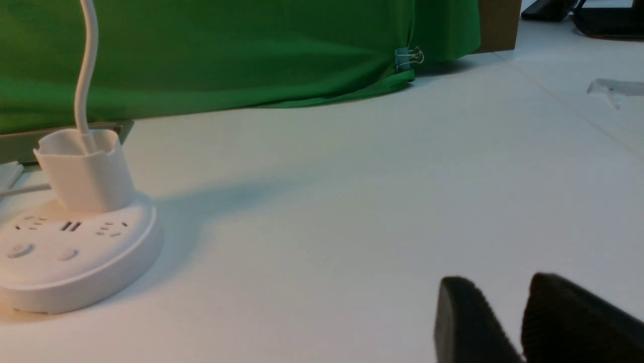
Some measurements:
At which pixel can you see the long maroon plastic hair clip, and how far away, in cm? There isn't a long maroon plastic hair clip in this view.
Is there a binder clip in view? Yep
So how much further back is the surface at [183, 67] than the surface at [596, 346], then, in cm? About 49.4cm.
Camera distance of the surface at [200, 221], in cm? Its depth is about 42.1cm.
